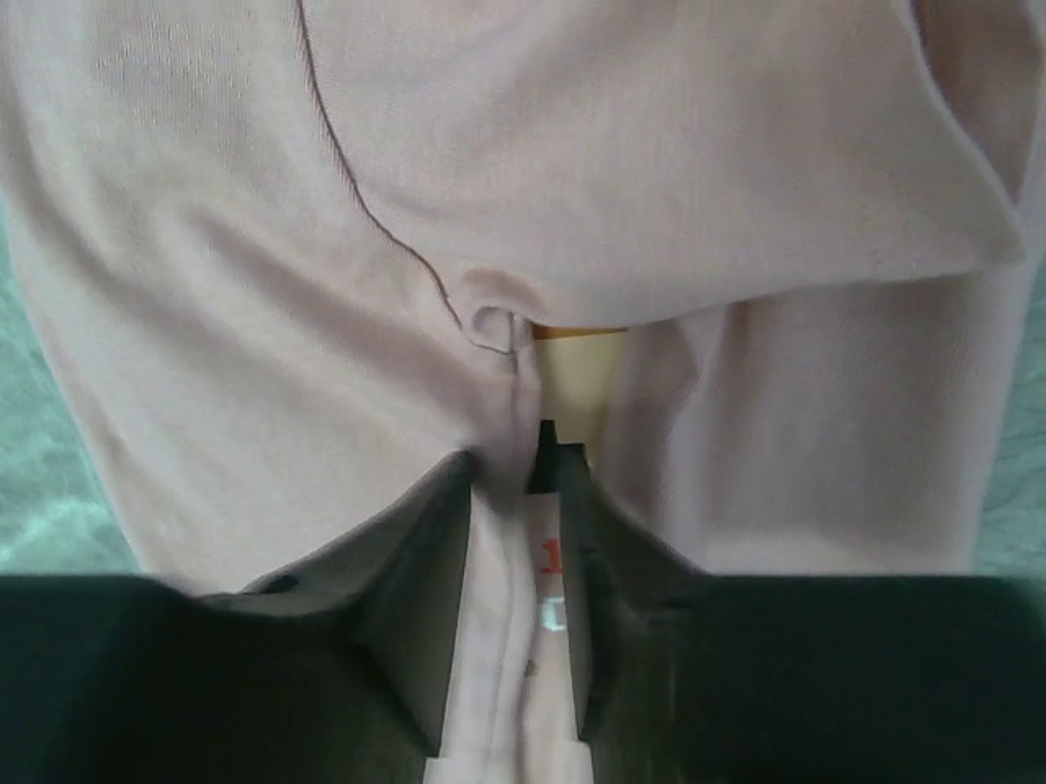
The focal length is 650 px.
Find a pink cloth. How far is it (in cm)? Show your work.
Location: (299, 221)
Edge pixels: (64, 392), (1005, 392)
Span in pixels = 1005 − 64 = 941 px
True span ≈ 22.8 cm
Depth = focal length × true span / span in pixels = 650 × 22.8 / 941 = 15.7 cm
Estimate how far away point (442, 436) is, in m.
0.153
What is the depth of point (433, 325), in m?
0.150
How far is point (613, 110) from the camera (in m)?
0.122
